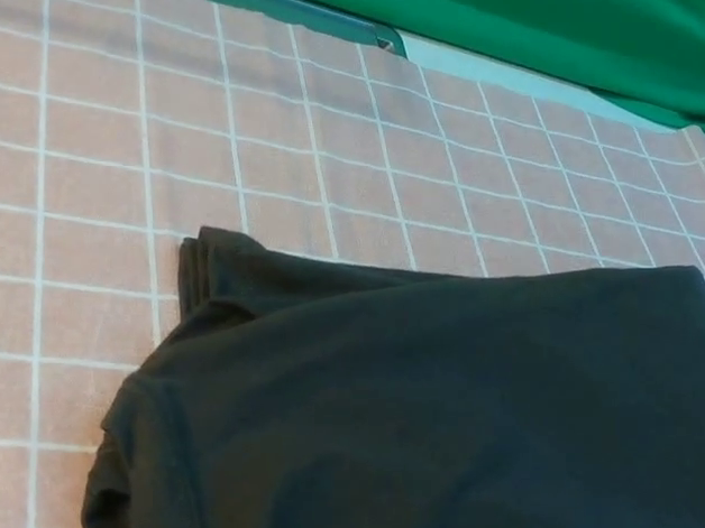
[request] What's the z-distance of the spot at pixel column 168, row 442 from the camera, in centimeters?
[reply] 39.3 centimeters.
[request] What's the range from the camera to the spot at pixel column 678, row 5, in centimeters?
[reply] 72.2 centimeters.
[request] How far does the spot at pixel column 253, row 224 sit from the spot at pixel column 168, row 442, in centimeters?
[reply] 14.7 centimeters.
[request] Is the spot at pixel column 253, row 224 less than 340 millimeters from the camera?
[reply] Nope.
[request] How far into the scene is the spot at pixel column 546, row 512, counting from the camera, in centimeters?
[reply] 45.1 centimeters.
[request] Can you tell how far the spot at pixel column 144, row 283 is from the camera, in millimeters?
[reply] 459 millimeters.
